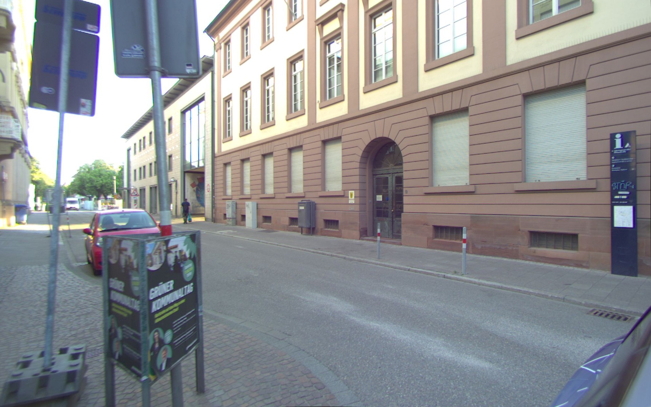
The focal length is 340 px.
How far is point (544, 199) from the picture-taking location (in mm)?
8159

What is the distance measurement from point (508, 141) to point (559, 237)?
101 inches

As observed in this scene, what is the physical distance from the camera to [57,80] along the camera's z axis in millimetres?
2535

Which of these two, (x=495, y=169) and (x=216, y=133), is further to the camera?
(x=216, y=133)

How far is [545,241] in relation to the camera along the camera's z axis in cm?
823

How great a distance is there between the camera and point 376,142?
42.1 feet

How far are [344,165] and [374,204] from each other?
1.95m

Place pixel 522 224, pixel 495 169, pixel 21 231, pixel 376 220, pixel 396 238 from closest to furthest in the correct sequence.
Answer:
1. pixel 522 224
2. pixel 495 169
3. pixel 396 238
4. pixel 376 220
5. pixel 21 231

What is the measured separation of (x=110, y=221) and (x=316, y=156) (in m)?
8.41

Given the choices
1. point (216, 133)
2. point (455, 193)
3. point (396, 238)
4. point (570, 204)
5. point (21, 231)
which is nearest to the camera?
point (570, 204)

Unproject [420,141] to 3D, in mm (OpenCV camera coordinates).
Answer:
(3208, -1809, 10869)

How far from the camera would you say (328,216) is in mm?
14374

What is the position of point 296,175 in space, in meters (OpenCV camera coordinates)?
(-1.25, -1.16, 16.78)

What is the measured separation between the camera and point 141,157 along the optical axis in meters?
44.1

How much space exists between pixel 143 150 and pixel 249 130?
96.2 ft

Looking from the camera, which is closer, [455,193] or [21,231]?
[455,193]

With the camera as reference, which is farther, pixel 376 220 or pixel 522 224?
pixel 376 220

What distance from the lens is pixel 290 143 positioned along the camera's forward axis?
16.7 metres

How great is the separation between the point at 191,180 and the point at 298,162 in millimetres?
18549

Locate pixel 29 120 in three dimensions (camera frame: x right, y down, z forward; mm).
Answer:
(-35338, -9188, 40819)

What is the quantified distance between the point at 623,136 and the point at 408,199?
220 inches

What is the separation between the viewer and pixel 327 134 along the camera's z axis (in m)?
14.5

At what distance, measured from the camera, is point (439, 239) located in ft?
33.7
